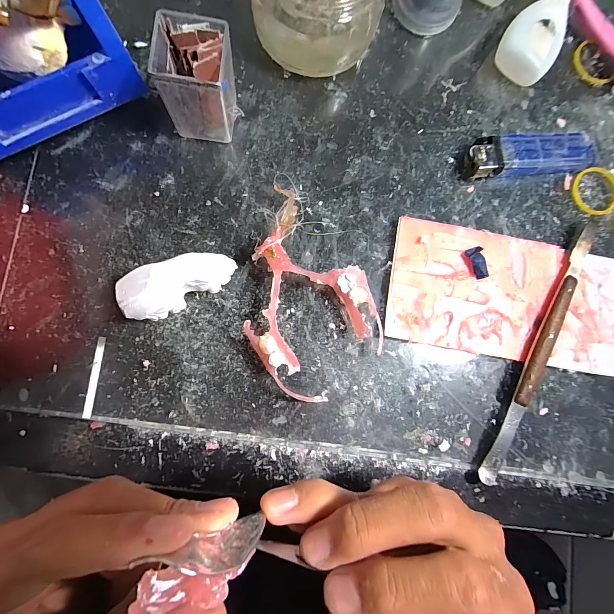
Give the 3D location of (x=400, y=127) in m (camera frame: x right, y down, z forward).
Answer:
(0.061, -0.117, 0.218)

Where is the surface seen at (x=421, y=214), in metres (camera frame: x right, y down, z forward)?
(0.073, -0.059, 0.214)

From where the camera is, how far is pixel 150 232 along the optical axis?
200 mm

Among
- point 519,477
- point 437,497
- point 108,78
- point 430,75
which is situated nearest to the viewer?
point 437,497

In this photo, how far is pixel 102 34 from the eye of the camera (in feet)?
0.508

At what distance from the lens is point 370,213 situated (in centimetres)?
21.0

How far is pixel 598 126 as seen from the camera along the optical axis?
227 mm

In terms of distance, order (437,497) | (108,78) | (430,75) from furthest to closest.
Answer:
(430,75), (108,78), (437,497)

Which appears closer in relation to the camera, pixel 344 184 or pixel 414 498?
pixel 414 498

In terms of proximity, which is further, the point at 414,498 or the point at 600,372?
the point at 600,372

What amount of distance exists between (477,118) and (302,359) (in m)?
0.196

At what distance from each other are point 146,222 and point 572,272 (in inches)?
10.27

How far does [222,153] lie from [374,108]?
0.339ft

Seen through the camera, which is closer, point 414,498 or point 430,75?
point 414,498

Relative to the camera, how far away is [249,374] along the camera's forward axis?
0.197 meters

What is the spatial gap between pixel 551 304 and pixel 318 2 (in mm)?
214

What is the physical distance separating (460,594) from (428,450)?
0.107 m

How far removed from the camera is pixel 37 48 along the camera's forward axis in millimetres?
158

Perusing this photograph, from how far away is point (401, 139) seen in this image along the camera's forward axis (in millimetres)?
218

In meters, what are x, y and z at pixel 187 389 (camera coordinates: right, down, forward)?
(-0.069, 0.048, 0.193)

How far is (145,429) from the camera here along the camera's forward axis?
190 mm

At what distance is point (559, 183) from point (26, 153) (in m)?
0.334

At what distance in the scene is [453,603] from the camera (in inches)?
3.60
